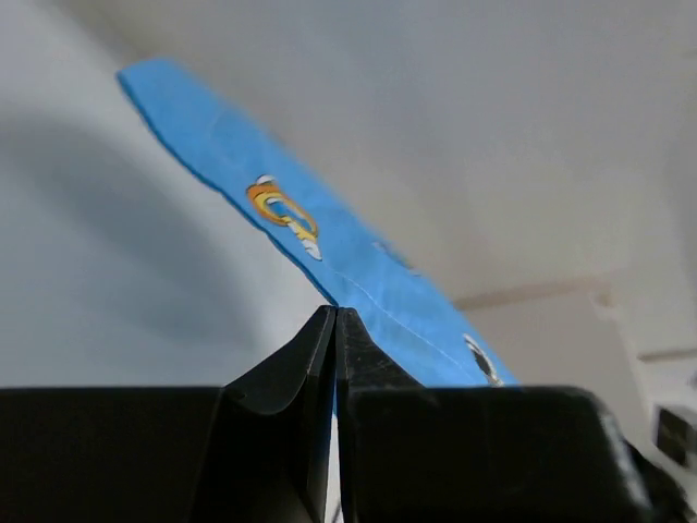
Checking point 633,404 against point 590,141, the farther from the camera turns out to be point 633,404.
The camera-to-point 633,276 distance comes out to 36.1 in.
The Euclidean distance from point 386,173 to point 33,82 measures 16.8 in.
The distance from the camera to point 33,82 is 14.1 in.
